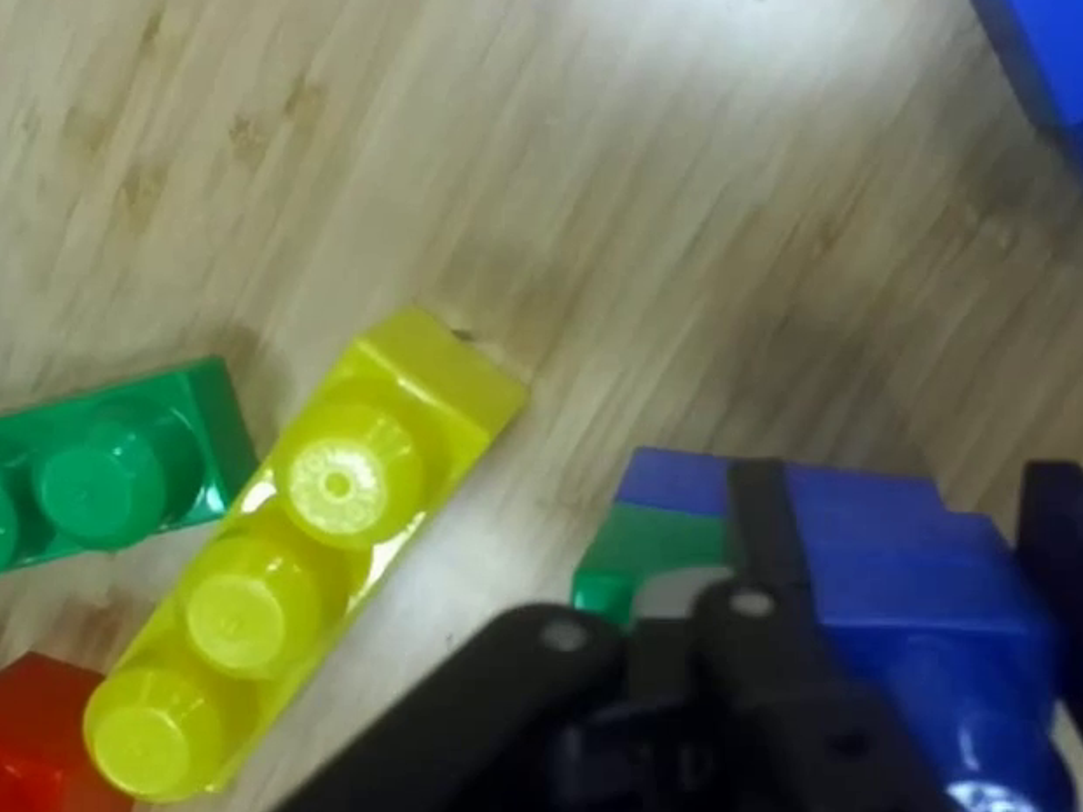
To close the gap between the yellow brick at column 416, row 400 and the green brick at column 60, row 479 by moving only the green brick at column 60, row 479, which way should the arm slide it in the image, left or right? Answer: right
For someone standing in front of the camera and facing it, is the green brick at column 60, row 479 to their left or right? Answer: right
